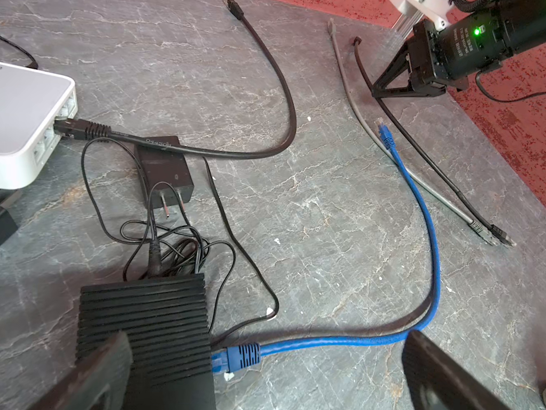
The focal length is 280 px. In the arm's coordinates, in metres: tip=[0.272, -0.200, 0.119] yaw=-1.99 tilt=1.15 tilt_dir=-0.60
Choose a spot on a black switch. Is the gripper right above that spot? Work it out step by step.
Black switch: at (148, 329)
Where the gripper would land: (208, 375)
Offset right in the picture ≈ -0.036 m
Offset up in the picture ≈ 0.019 m
Picture right, in the arm's axes = (cos(yaw), sin(yaw)) = (cos(-1.99), sin(-1.99)) = (-0.407, -0.913)
Picture up, in the arm's axes = (-sin(yaw), cos(yaw)) = (0.913, -0.407)
Move = offset right × picture right + offset up × picture up = -0.036 × (-0.407, -0.913) + 0.019 × (0.913, -0.407) = (0.032, 0.025) m
Goal = tip + move = (0.272, -0.200) + (0.032, 0.025) = (0.304, -0.175) m
Distance to move = √(0.032² + 0.025²) = 0.041 m
Lined up (within 0.02 m)? 0.041 ≥ 0.02, so no
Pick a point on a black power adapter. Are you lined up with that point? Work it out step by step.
Black power adapter: at (164, 174)
Where the gripper would land: (208, 375)
Offset right in the picture ≈ -0.047 m
Offset up in the picture ≈ 0.121 m
Picture right, in the arm's axes = (cos(yaw), sin(yaw)) = (cos(-1.99), sin(-1.99)) = (-0.407, -0.913)
Picture up, in the arm's axes = (-sin(yaw), cos(yaw)) = (0.913, -0.407)
Move = offset right × picture right + offset up × picture up = -0.047 × (-0.407, -0.913) + 0.121 × (0.913, -0.407) = (0.130, -0.006) m
Goal = tip + move = (0.272, -0.200) + (0.130, -0.006) = (0.402, -0.206) m
Distance to move = √(0.130² + (-0.006)²) = 0.130 m
Lined up (within 0.02 m)? 0.130 ≥ 0.02, so no
